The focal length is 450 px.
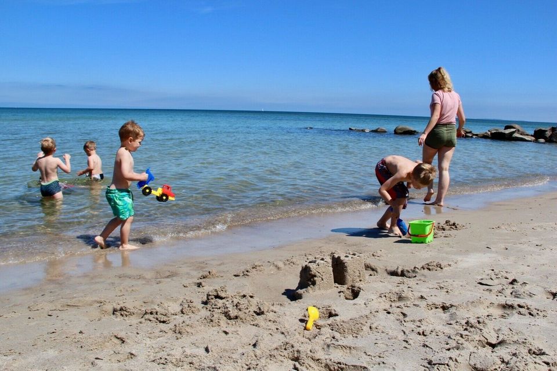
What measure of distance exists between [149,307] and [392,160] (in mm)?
3488

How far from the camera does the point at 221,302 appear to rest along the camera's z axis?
10.3 feet

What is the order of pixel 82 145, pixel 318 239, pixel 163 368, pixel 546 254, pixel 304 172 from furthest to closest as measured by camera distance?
pixel 82 145, pixel 304 172, pixel 318 239, pixel 546 254, pixel 163 368

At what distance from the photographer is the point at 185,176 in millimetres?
9469

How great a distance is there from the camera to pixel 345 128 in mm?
44406

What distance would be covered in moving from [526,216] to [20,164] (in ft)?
35.7

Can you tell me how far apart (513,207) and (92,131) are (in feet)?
74.4

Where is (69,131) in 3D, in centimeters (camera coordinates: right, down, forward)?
(-1132, -291, 2434)

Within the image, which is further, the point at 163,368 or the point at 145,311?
the point at 145,311

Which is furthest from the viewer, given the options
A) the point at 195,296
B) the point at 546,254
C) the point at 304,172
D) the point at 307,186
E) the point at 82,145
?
the point at 82,145

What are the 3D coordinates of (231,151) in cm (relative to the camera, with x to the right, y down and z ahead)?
(-158, -117, 1516)

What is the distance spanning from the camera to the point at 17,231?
549cm

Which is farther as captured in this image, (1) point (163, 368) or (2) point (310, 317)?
(2) point (310, 317)

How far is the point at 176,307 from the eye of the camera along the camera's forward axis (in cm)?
319

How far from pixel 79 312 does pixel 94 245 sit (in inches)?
79.7

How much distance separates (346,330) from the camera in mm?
2705

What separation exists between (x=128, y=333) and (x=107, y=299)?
726 mm

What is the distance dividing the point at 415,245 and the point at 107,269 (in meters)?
3.14

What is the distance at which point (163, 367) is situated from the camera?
2354 mm

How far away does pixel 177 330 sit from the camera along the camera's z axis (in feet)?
9.11

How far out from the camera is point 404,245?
4.82m

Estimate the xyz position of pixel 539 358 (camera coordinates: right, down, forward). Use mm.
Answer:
(1357, 901, 2334)

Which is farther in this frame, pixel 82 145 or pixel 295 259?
pixel 82 145
